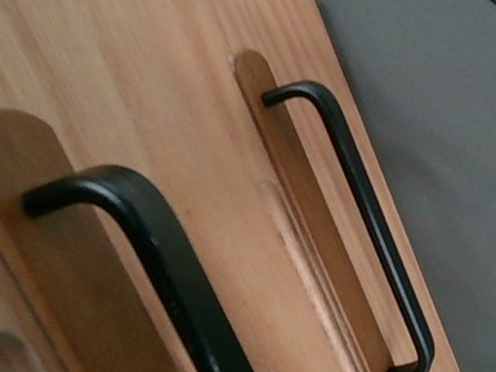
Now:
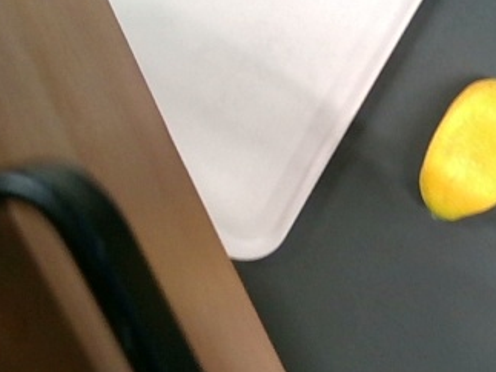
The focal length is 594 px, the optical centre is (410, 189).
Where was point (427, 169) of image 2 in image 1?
out of view
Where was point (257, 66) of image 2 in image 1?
out of view
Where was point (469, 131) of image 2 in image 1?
out of view
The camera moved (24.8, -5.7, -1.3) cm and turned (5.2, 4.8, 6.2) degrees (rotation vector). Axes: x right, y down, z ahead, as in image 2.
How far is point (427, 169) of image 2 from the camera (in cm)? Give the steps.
Same point in image 1: out of view, so can't triangulate
Depth ≈ 34.1 cm
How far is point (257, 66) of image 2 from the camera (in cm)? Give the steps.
Same point in image 1: out of view, so can't triangulate
Depth ≈ 36.8 cm
